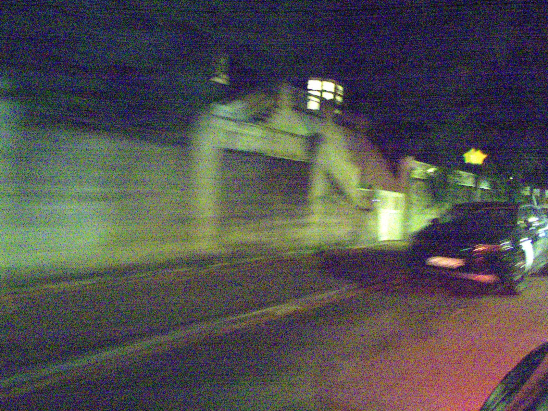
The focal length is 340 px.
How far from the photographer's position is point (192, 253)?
21.4 feet

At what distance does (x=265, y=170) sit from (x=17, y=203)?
4.88 meters

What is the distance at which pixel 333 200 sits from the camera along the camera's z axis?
9761 mm

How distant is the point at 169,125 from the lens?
6.35m

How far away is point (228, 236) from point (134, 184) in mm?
2261

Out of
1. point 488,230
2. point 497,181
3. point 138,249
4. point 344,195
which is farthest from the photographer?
point 497,181

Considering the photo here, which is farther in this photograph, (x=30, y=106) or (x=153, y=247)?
(x=153, y=247)

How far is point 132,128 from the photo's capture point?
5938 mm

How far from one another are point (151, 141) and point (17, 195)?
7.24 ft

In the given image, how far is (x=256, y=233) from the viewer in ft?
25.4

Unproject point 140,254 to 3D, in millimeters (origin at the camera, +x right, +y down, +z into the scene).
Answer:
(-2338, 835, 5792)

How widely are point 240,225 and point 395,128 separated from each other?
8.78 meters

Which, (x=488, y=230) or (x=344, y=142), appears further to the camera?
(x=344, y=142)

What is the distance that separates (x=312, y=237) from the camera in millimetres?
9145

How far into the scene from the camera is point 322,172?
9419mm

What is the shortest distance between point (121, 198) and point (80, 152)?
946mm

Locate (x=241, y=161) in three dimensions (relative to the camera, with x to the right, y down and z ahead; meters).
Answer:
(-0.72, -0.94, 7.42)

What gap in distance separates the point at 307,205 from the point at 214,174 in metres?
3.00

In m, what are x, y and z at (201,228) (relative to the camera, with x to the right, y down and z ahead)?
(-1.45, 0.45, 6.70)

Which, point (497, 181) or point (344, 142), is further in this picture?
point (497, 181)

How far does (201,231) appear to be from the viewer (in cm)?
669

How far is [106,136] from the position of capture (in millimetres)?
5390

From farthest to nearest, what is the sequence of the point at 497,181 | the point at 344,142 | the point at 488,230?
the point at 497,181 > the point at 344,142 > the point at 488,230
